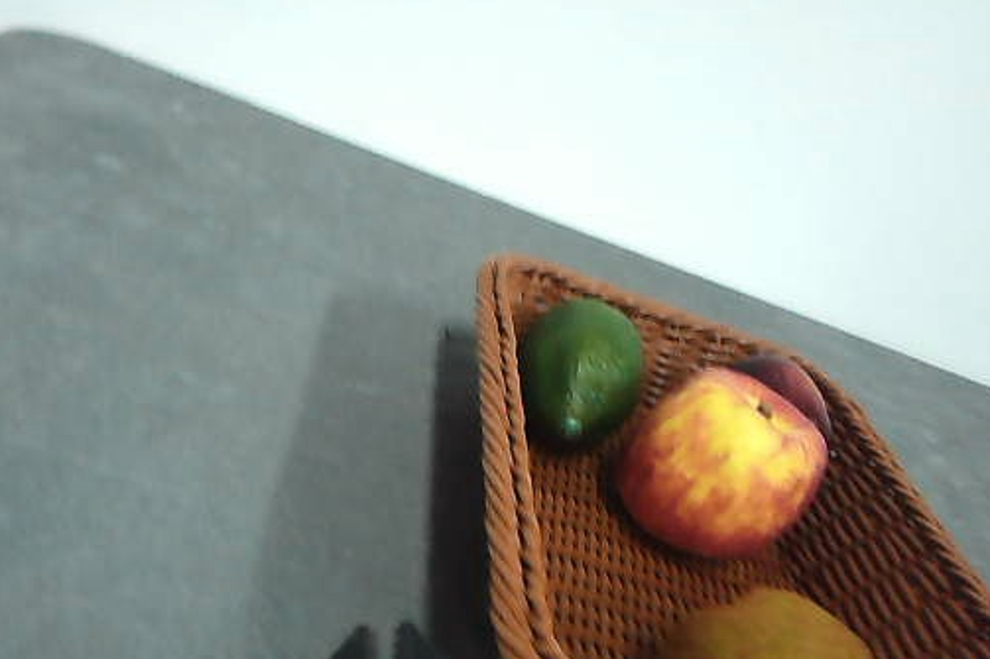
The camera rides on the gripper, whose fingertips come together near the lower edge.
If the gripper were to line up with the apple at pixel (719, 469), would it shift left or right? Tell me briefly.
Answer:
Going by the photo, right.
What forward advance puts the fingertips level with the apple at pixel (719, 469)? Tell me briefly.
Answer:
20.0 cm along the approach axis.
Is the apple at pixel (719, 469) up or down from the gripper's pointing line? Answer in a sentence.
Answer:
Go down.
